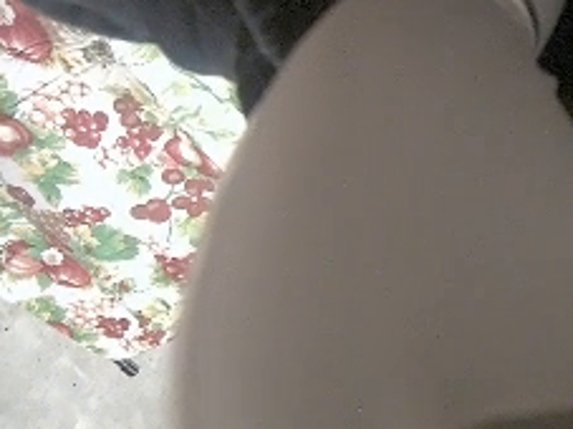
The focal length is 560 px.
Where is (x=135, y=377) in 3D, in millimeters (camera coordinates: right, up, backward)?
(-281, -305, -1361)

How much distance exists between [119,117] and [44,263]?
1.036 ft

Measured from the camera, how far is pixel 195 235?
101.0 centimetres

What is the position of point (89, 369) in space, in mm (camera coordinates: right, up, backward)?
(-344, -269, -1295)

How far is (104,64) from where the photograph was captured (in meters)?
0.853

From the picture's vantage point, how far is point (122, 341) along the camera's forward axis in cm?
120.0

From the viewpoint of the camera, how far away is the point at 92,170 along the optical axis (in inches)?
37.98

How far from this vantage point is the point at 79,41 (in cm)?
84.6

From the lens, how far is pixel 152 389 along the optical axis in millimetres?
1393

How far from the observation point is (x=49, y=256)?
3.585ft

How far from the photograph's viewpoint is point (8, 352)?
119.6 centimetres

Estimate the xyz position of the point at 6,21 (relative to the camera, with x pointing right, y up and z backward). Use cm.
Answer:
(-33.0, 23.0, -86.4)

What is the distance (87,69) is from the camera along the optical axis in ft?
2.876
